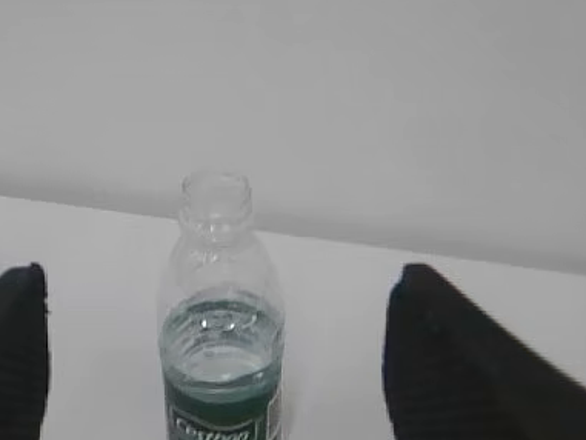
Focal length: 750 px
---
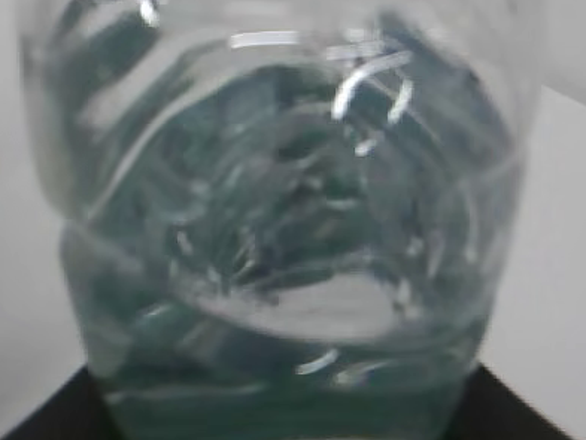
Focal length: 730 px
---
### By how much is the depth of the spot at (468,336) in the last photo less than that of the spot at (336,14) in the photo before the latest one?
143 millimeters

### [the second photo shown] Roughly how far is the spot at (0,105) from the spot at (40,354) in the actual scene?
146 millimeters

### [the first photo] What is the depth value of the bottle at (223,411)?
349 millimeters

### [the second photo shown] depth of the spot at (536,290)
376 millimeters

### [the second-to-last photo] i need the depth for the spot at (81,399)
442 millimeters

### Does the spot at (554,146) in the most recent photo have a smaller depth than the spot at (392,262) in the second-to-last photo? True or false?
True

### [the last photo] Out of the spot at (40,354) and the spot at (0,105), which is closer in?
The spot at (40,354)

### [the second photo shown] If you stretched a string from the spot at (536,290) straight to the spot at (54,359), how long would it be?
234 millimeters

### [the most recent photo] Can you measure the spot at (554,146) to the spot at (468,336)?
189 millimeters

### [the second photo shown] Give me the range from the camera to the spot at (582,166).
459 millimeters

